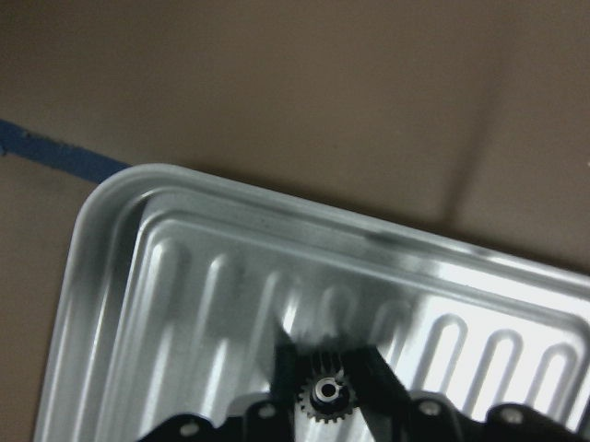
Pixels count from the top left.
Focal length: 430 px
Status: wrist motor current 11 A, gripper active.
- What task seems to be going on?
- The gripper seems to be holding or placing a small gear over a tray, though the exact task isn't clear.
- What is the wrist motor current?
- The wrist motor current is 11 A.
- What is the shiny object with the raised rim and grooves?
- It is a ribbed metal tray.
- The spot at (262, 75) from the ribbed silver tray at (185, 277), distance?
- 73 millimeters
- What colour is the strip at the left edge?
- The strip is dark blue.
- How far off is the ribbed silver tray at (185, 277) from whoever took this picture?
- 149 millimeters
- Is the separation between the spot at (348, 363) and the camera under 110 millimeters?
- no
